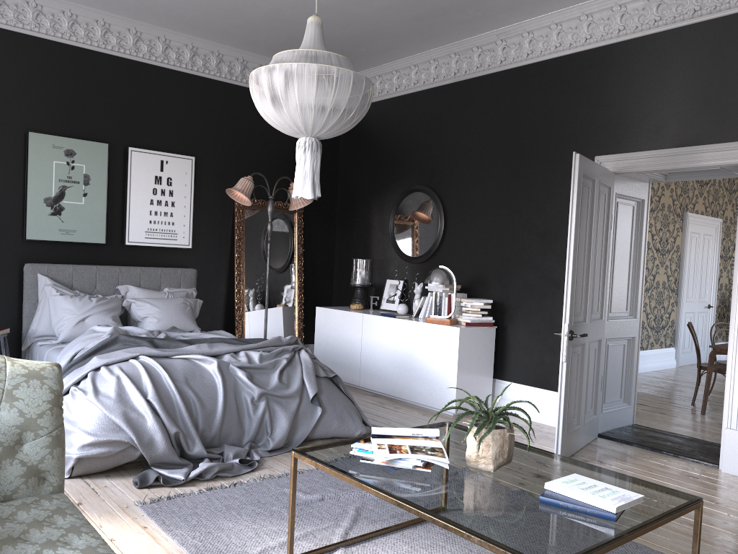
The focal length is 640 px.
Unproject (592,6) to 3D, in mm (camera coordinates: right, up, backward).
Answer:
(2006, 2548, -5746)

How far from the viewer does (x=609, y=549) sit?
2179 mm

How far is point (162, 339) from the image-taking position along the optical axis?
5272mm

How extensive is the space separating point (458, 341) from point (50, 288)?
3.98 metres

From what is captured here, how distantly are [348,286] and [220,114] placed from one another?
106 inches

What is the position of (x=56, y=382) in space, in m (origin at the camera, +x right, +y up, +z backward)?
(-1.38, -0.41, -2.83)

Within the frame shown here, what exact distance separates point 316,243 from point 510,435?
601cm

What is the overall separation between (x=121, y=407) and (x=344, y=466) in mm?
2076

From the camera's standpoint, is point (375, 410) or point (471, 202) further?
point (471, 202)

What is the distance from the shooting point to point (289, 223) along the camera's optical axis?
825cm

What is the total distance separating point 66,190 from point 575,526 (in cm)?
598

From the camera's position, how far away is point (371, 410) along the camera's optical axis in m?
6.35

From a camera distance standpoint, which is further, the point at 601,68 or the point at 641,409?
the point at 641,409

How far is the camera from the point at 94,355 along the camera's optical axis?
487 cm

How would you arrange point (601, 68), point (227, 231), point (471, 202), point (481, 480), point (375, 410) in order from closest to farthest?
point (481, 480)
point (601, 68)
point (375, 410)
point (471, 202)
point (227, 231)

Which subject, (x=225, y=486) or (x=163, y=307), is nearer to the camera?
(x=225, y=486)

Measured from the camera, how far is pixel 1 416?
2.65 metres

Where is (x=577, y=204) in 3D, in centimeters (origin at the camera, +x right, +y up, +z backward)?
(158, 65, -484)

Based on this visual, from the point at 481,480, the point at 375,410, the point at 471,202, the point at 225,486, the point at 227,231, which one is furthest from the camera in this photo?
the point at 227,231

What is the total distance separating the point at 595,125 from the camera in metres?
5.81

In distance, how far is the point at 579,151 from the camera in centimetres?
593

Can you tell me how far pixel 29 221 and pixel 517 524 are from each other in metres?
5.79

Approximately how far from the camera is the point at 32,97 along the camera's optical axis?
248 inches
